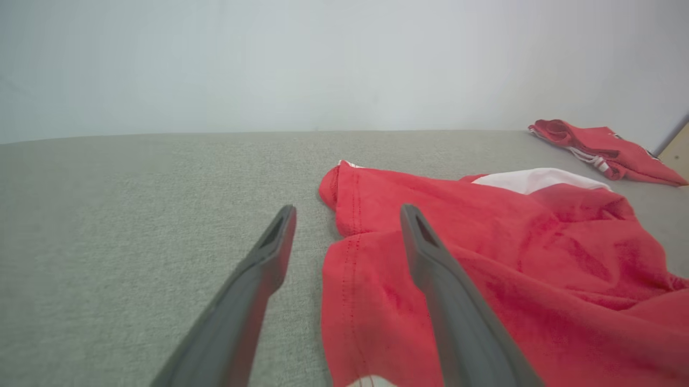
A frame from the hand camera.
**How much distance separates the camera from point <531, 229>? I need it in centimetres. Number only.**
21.1

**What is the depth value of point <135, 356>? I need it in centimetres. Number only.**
13.1

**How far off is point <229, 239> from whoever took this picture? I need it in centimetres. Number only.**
19.1

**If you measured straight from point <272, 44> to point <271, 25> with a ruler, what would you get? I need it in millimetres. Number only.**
27

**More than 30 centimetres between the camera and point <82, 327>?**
Nope

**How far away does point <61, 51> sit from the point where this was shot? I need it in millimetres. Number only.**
349

